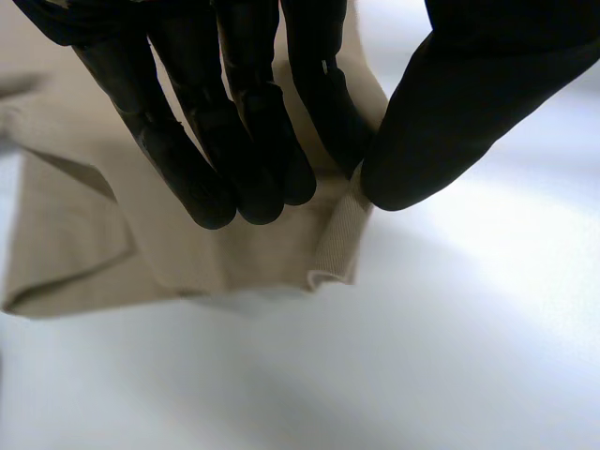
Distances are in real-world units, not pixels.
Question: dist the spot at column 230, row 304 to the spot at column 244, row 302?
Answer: 9 mm

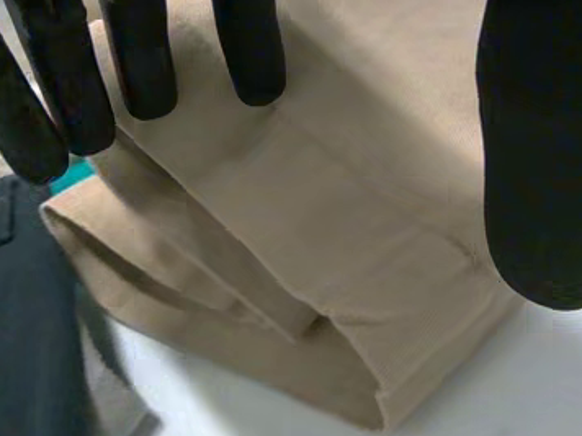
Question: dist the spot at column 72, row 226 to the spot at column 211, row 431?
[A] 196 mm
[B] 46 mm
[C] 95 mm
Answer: [C]

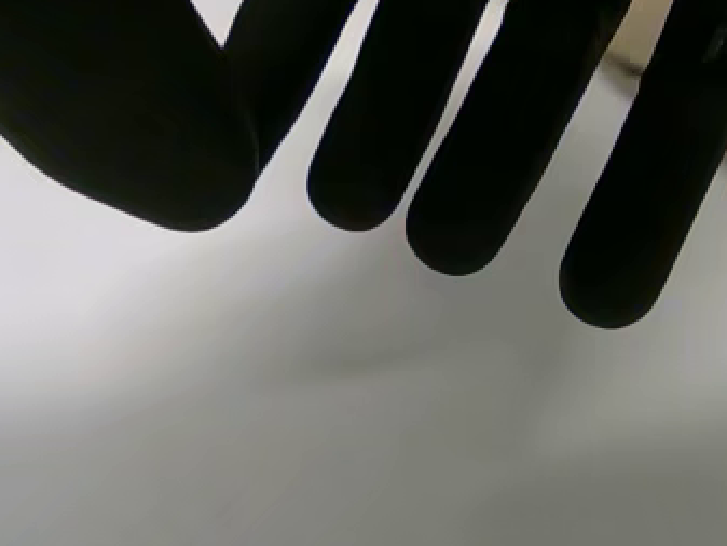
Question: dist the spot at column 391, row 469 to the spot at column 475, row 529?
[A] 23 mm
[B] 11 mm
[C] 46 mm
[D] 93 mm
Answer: [A]

